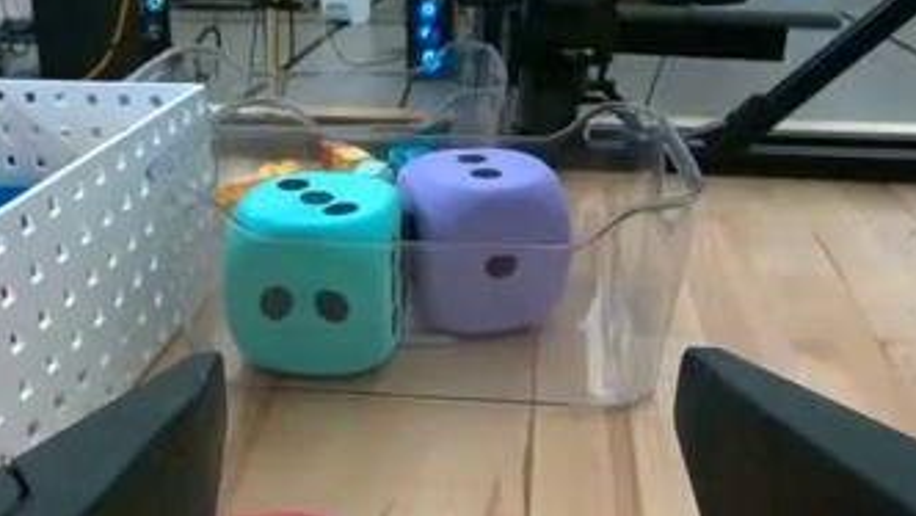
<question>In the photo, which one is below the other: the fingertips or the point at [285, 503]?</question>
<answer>the point at [285, 503]</answer>
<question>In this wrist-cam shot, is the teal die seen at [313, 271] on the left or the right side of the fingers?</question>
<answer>left</answer>
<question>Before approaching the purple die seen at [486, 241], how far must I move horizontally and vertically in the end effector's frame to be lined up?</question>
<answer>right: 4.4cm, then down: 10.6cm</answer>
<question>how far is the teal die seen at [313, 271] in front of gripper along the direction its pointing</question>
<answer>28.9cm</answer>
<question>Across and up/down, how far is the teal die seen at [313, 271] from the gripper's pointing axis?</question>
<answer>left: 4.1cm, then down: 10.5cm</answer>
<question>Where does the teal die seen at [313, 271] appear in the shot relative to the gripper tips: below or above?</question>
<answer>above</answer>
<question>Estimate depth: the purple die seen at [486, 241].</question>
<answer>45.6cm</answer>
